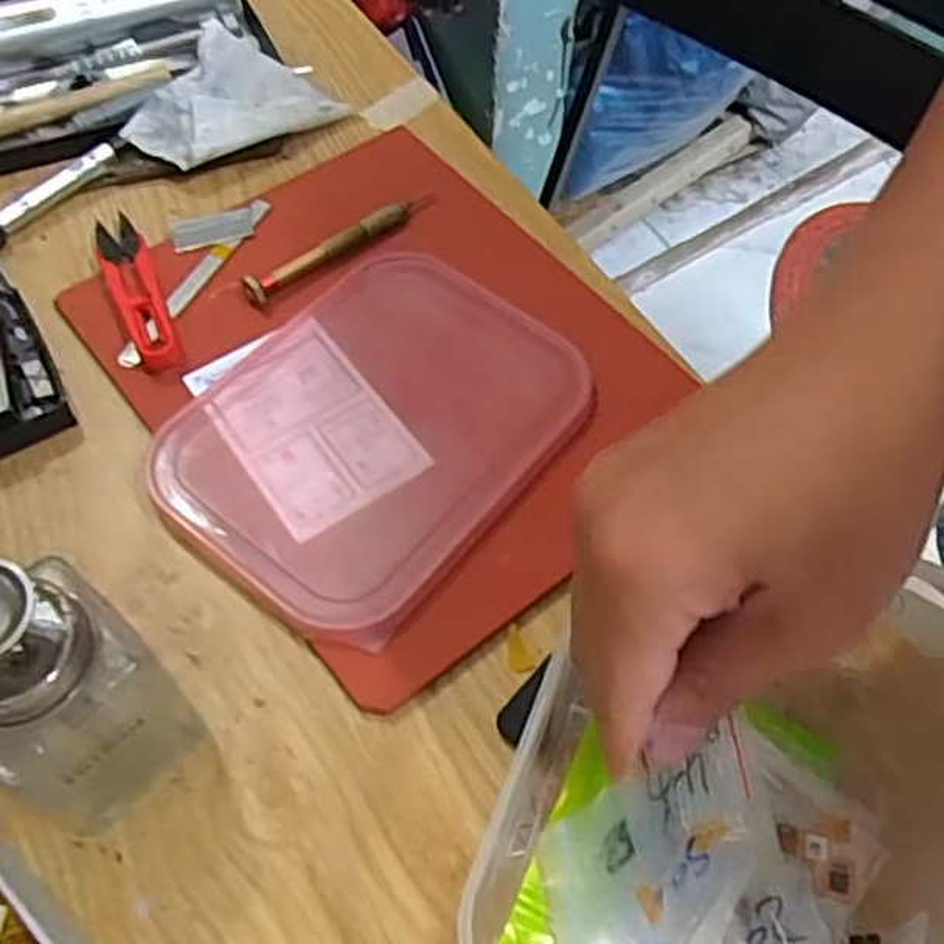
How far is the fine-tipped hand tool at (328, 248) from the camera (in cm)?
43.2
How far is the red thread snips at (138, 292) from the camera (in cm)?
41.4
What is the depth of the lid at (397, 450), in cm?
38.5
